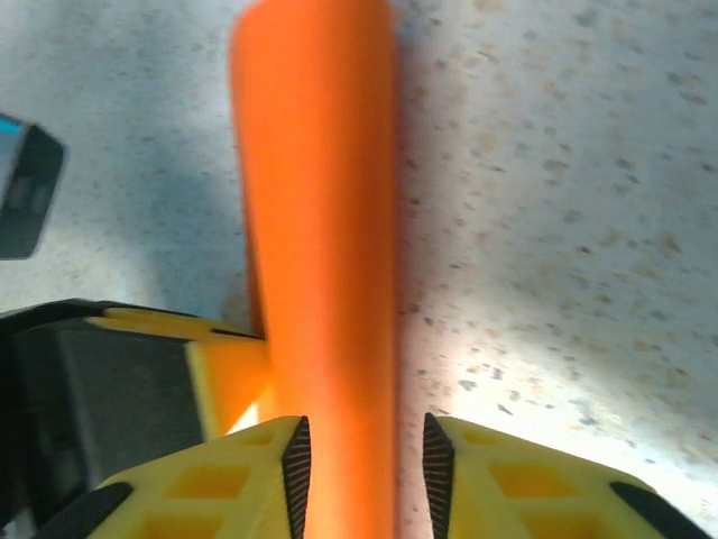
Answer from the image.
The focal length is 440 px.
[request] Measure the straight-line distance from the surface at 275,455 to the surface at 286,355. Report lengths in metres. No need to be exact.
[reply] Approximately 0.06 m.
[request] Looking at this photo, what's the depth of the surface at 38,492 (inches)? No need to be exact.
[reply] Approximately 5 in.
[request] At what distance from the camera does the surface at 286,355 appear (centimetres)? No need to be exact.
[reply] Approximately 13 cm.
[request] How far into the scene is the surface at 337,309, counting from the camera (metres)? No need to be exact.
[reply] Approximately 0.12 m.
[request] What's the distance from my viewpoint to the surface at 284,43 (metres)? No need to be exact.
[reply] Approximately 0.11 m.
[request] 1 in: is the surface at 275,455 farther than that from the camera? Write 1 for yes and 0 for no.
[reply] 1
